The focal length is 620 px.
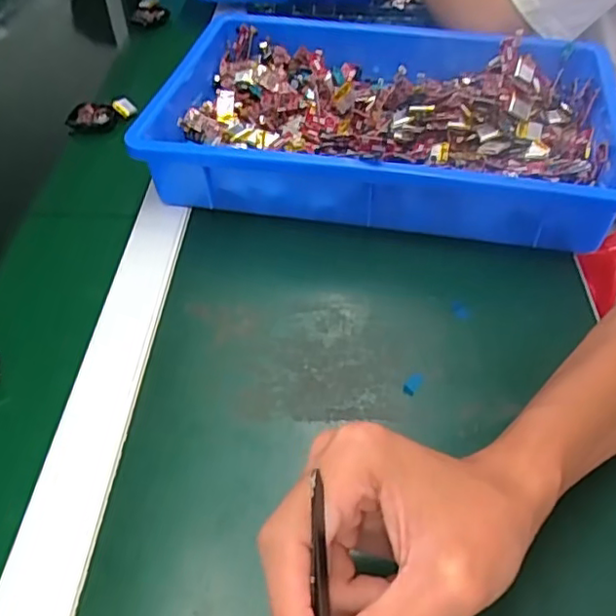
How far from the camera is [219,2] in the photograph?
2.511 ft

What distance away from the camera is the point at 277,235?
492mm

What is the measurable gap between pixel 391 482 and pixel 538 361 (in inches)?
8.17

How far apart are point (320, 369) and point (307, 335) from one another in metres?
0.03

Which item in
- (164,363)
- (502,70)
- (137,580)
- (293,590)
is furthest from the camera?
(502,70)

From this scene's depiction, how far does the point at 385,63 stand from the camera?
63.6 centimetres

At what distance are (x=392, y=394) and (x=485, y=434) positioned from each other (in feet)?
0.20

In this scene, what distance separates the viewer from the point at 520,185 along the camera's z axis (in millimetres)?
419

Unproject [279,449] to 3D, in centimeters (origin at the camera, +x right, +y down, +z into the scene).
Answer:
(-1.6, 8.1, 35.4)

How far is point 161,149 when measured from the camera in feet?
1.50

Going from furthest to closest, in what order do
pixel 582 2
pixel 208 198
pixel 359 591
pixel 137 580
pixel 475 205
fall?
pixel 582 2
pixel 208 198
pixel 475 205
pixel 137 580
pixel 359 591

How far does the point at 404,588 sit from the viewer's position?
0.714 feet

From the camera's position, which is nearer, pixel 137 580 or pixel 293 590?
pixel 293 590

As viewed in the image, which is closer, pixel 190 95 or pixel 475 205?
pixel 475 205

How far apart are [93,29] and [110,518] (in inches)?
67.31

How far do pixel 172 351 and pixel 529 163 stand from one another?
12.54 inches

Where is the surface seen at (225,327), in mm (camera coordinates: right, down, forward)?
(-55, 13, 418)

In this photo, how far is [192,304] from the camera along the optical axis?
0.43 meters

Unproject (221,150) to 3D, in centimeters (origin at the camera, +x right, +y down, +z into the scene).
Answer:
(-6.1, -11.2, 44.5)

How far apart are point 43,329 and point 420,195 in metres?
0.28

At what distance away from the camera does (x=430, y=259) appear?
470 millimetres

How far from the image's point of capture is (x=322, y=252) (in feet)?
1.56

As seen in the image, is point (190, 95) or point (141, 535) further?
point (190, 95)
